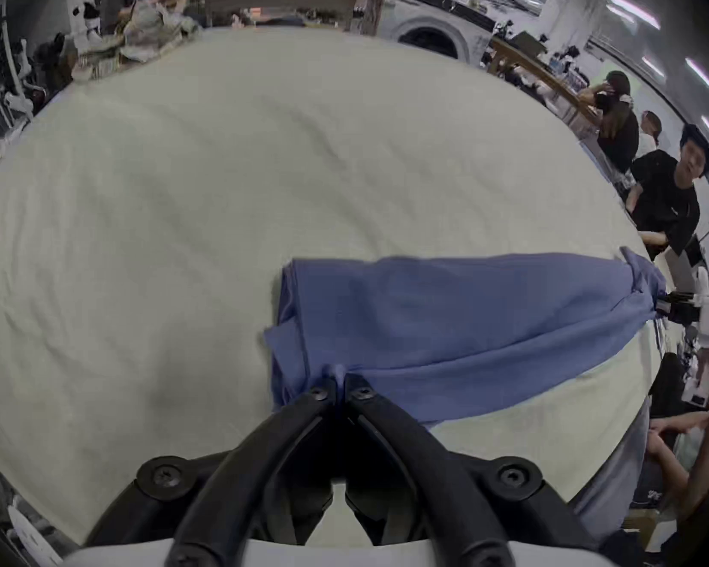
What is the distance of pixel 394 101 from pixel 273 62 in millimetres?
205

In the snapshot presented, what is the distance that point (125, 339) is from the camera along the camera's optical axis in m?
0.101

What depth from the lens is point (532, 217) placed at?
22.6 centimetres

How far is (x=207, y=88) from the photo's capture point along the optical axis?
7.80 inches

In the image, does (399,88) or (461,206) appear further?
(399,88)

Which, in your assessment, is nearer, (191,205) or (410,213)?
(191,205)

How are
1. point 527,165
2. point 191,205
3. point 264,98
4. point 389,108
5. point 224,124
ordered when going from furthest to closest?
point 527,165 → point 389,108 → point 264,98 → point 224,124 → point 191,205

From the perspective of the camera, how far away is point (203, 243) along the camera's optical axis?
0.130 metres

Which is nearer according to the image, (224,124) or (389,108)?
(224,124)

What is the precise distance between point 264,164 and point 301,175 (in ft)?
0.101

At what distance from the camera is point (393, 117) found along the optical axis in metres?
0.234

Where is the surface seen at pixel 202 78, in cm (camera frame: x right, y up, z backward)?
(-20.3, 28.0, -20.9)

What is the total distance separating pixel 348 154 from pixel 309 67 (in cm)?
23.2

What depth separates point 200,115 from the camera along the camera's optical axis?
17.4cm

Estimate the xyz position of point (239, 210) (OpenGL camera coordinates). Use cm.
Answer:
(-7.5, 4.8, -14.4)

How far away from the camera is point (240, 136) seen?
0.561 feet

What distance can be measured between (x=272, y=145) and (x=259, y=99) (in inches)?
3.77

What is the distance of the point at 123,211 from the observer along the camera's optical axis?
0.120m

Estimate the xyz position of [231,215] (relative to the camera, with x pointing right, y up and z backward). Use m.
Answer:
(-0.079, 0.044, -0.141)

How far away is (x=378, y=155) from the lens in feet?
0.646

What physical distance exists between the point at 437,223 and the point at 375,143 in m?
0.096

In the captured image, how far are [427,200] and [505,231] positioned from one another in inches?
3.40

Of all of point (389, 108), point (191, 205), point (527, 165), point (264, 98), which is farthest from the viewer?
point (527, 165)
